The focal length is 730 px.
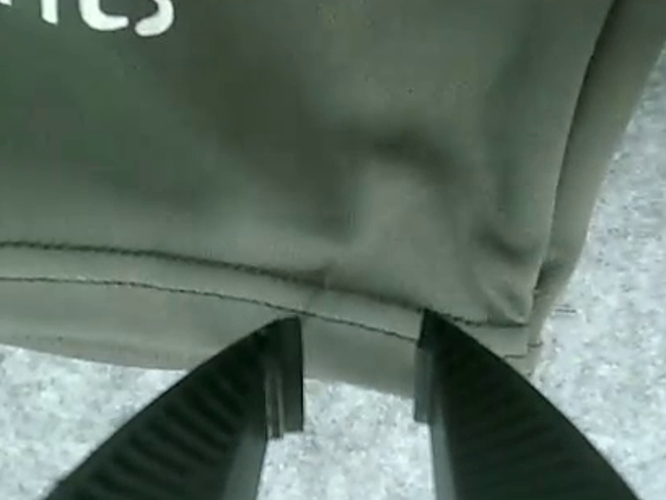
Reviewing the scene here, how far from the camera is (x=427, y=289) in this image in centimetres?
15.0

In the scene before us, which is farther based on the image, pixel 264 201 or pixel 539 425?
pixel 264 201

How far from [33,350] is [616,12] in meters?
0.14

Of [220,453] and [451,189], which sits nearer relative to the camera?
[220,453]

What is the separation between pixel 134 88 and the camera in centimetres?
12.6

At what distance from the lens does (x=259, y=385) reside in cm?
11.7

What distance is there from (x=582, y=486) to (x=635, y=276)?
100mm

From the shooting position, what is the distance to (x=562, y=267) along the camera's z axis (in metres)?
0.16

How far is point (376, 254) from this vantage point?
0.15 m

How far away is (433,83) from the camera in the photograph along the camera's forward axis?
0.443 feet

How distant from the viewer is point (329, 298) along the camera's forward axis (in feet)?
0.48

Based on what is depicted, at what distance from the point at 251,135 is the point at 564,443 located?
74 millimetres

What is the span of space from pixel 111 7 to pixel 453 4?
5.9 cm

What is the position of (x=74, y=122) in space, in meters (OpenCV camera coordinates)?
(-0.044, -0.022, 0.126)

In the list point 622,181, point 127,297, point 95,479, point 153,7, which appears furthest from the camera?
point 622,181

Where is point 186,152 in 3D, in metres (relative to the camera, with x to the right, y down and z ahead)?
(-0.026, -0.018, 0.132)

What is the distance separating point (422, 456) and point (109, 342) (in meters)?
0.09

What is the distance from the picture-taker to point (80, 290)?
13.9 centimetres

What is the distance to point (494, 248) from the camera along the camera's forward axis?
0.488 feet

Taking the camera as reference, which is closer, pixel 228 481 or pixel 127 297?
pixel 228 481

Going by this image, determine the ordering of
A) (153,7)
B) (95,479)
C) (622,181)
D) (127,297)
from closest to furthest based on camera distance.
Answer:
1. (95,479)
2. (153,7)
3. (127,297)
4. (622,181)

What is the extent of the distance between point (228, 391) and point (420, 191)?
0.182 feet

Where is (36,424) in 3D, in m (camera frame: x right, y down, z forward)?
(-0.067, 0.039, 0.170)
